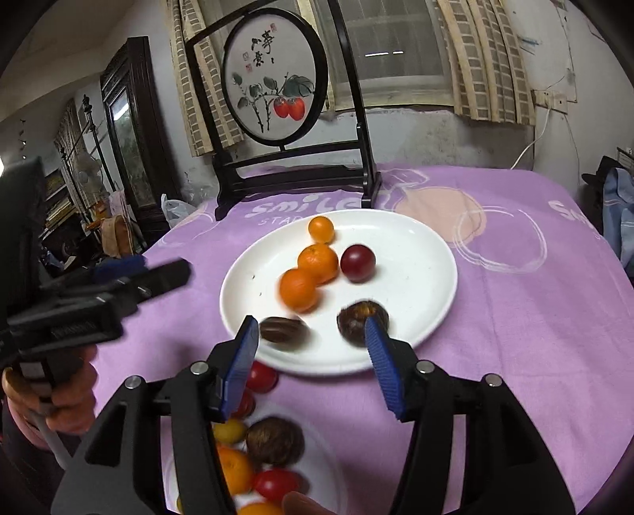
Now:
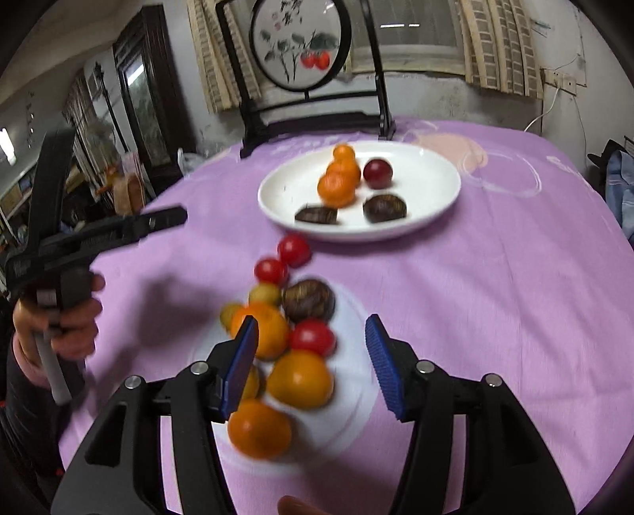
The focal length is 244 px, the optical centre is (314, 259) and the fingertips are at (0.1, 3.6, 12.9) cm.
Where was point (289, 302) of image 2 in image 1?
[251, 443]
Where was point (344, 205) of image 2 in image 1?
[316, 307]
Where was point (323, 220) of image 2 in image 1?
[292, 334]
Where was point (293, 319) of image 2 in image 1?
[256, 460]
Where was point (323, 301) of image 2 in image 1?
[286, 449]
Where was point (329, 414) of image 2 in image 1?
out of view
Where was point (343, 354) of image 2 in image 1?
[310, 491]
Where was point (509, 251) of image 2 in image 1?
[508, 357]
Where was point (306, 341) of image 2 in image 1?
[269, 489]
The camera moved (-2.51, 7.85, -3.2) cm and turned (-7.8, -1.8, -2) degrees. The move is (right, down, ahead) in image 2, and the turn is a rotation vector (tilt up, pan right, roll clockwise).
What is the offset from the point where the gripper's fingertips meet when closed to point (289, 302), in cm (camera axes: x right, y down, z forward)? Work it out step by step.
Same point in image 1: (251, 443)
Lens distortion: too large to triangulate
Estimated depth ≈ 18.2 cm
Right of the camera = (x - centre x) * depth / focal length = (289 - 314) * 18.2 / 244 = -1.9 cm
Down from the camera = (y - centre y) * depth / focal length = (302 - 259) * 18.2 / 244 = 3.2 cm
Offset = (right, down, depth) - fingertips = (-1.9, 3.2, 18.2) - (0.1, 3.6, 12.9) = (-2.0, -0.4, 5.3) cm
Would closing now pinch that exact spot? no
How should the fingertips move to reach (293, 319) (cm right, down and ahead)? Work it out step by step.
Same point in image 1: (256, 460)
Lens distortion: too large to triangulate
Estimated depth ≈ 17.8 cm
Right of the camera = (x - centre x) * depth / focal length = (293 - 314) * 17.8 / 244 = -1.5 cm
Down from the camera = (y - centre y) * depth / focal length = (319 - 259) * 17.8 / 244 = 4.4 cm
Offset = (right, down, depth) - fingertips = (-1.5, 4.4, 17.8) - (0.1, 3.6, 12.9) = (-1.6, 0.8, 4.9) cm
Would closing now pinch that exact spot? no
